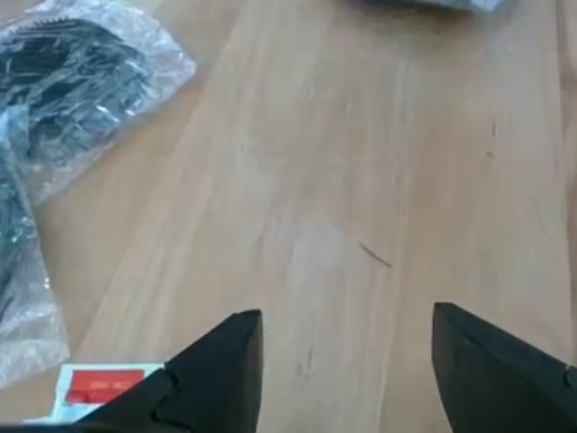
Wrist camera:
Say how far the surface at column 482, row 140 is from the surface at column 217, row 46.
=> roughly 124 millimeters
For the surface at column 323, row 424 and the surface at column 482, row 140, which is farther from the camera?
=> The surface at column 482, row 140 sits farther back.
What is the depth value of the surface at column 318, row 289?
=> About 148 millimeters from the camera.
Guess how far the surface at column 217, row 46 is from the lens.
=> Looks like 227 millimeters.
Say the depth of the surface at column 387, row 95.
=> It's about 190 millimeters away.
